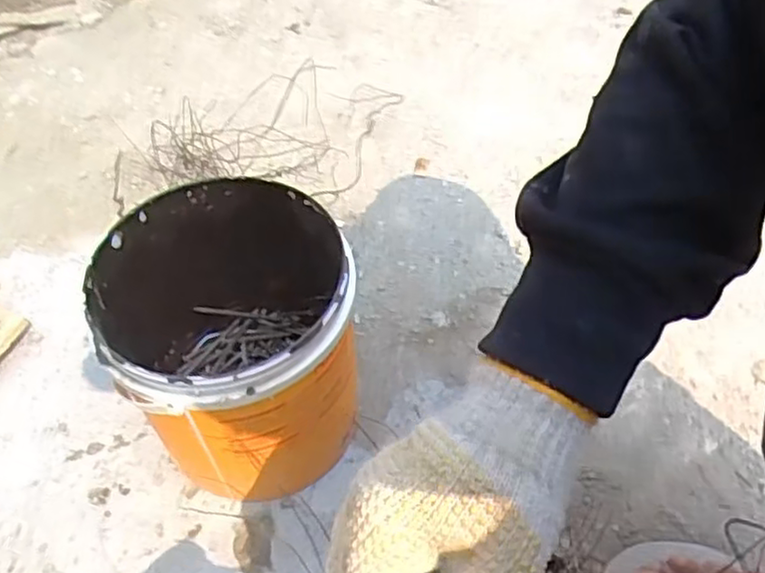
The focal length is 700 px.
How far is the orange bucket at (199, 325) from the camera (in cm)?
46.7
